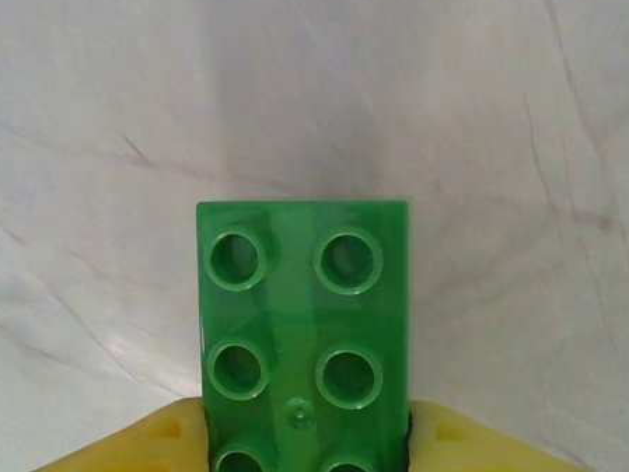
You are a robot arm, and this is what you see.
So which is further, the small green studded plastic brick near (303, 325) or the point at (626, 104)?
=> the point at (626, 104)
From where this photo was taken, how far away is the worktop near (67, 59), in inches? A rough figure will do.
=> ~5 inches
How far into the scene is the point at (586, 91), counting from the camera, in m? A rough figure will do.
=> ~0.10 meters
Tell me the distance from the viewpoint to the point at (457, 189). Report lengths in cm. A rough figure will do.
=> ~11 centimeters
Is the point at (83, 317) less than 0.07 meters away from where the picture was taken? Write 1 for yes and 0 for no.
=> 0
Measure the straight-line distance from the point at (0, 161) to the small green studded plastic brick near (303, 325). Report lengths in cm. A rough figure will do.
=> ~10 centimeters
